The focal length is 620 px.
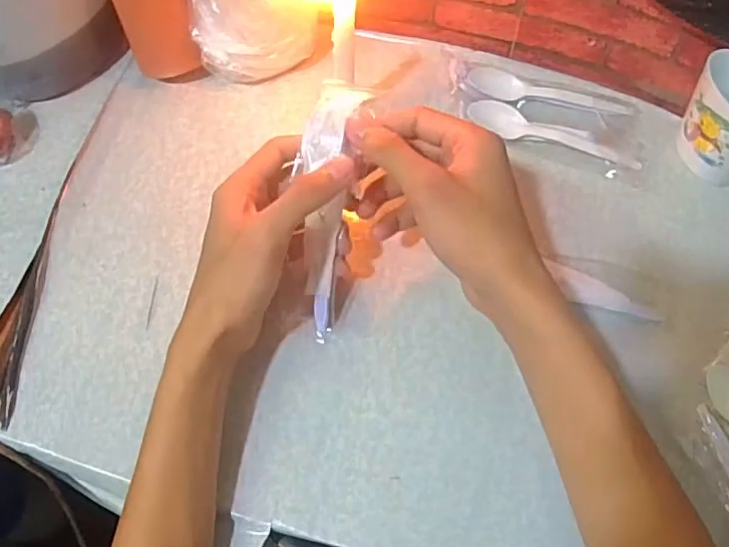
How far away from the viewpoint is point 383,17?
0.541m

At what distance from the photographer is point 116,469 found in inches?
14.69

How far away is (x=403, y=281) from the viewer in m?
0.432

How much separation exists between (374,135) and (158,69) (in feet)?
0.860

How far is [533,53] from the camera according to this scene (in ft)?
1.725

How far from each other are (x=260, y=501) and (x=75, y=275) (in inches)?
8.75

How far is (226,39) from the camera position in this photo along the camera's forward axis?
0.467 meters

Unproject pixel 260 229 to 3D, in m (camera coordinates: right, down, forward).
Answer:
(-0.054, -0.024, 0.323)

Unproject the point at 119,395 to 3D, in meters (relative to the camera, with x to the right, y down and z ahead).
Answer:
(-0.168, 0.079, 0.392)

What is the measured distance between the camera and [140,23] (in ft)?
1.543

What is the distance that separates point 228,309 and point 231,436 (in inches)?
3.77

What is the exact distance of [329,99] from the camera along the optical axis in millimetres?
378

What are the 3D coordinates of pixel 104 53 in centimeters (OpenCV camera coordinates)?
(-23.2, -21.5, 51.1)

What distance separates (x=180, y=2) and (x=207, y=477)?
14.51 inches

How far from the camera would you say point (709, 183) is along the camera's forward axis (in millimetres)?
483

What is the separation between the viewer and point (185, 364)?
1.091 ft

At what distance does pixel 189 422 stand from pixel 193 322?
0.186ft
